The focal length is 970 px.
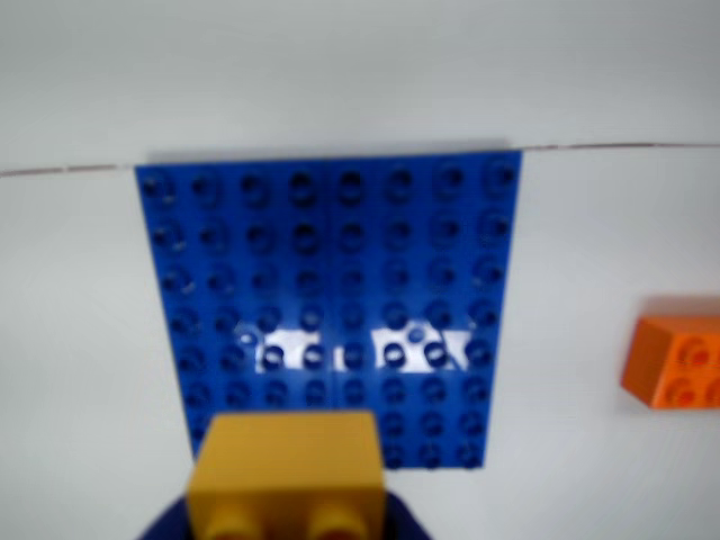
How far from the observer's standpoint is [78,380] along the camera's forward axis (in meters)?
0.297

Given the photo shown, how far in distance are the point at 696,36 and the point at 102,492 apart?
0.228 metres

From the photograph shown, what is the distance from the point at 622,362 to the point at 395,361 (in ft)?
0.243

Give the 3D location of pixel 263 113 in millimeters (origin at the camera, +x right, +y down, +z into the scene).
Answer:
(-27, -41, 274)

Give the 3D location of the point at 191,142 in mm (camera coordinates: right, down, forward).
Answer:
(-48, -33, 275)

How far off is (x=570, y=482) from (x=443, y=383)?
6.2cm

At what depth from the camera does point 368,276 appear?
0.288 metres

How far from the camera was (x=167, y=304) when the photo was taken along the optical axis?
286mm

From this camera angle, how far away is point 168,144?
0.903 feet

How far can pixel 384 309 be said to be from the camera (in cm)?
29.2

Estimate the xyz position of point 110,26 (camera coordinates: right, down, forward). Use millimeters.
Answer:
(-67, -63, 263)

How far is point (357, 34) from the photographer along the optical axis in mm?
269

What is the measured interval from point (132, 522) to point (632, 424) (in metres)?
0.166

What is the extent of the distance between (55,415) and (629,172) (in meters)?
0.189

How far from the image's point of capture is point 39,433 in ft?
0.992

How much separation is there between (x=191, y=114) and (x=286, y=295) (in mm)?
60

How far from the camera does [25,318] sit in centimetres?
28.9

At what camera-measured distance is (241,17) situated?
0.265m
